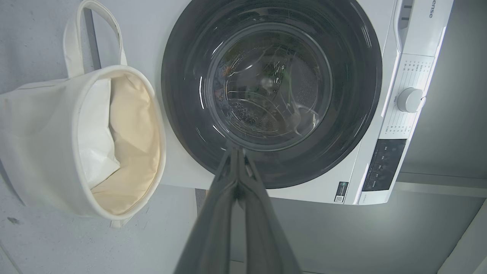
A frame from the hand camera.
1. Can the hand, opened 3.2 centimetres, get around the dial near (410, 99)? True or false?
False
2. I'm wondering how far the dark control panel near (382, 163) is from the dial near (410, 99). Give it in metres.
Approximately 0.156 metres
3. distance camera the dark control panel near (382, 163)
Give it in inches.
Approximately 17.3 inches
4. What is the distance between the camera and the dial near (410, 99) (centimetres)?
Approximately 36.2 centimetres
